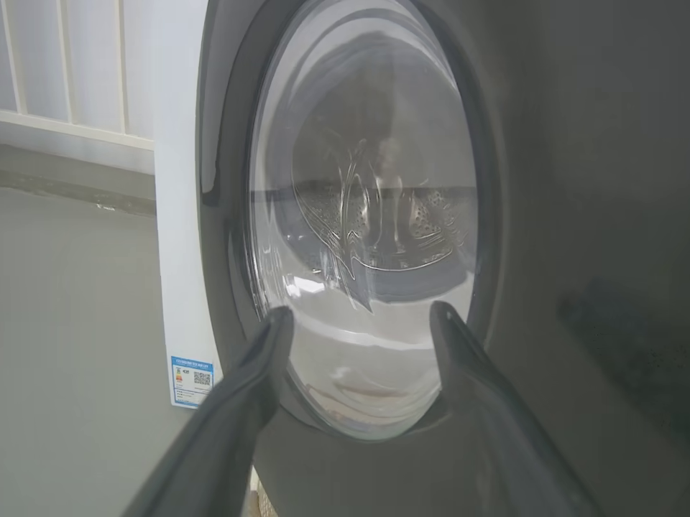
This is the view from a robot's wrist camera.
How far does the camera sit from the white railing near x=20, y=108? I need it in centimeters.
133.9
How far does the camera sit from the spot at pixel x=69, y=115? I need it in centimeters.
134.1
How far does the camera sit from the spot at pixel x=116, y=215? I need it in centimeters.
131.4
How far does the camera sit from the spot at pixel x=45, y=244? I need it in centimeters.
106.0
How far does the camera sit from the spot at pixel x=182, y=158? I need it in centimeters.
43.4
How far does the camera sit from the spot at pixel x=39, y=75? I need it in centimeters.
128.2
